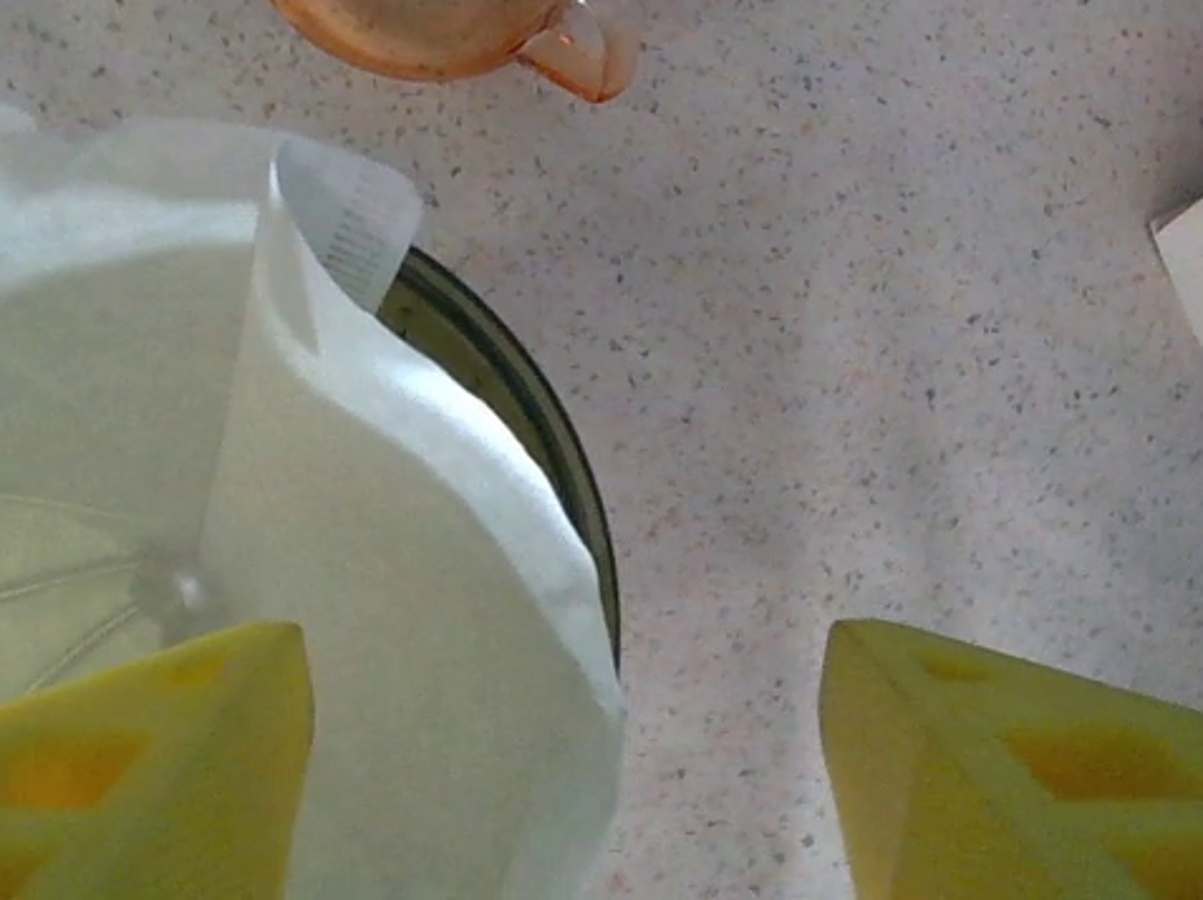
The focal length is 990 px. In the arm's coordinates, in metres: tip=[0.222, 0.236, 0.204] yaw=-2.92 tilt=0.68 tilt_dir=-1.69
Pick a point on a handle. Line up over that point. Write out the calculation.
Handle: at (593, 74)
Going straight down, the gripper lands at: (386, 546)
Offset right in the picture ≈ 0.049 m
Offset up in the picture ≈ 0.124 m
Picture right, in the arm's axes = (cos(yaw), sin(yaw)) = (cos(-2.92), sin(-2.92)) = (-0.976, -0.220)
Picture up, in the arm's axes = (-sin(yaw), cos(yaw)) = (0.220, -0.976)
Move = offset right · picture right + offset up · picture up = 0.049 · (-0.976, -0.220) + 0.124 · (0.220, -0.976) = (-0.021, -0.132) m
New position = tip + move = (0.222, 0.236) + (-0.021, -0.132) = (0.201, 0.104) m
Distance to move = √((-0.021)² + (-0.132)²) = 0.134 m
Lined up before the move (within 0.02 m)? 0.134 ≥ 0.02, so no
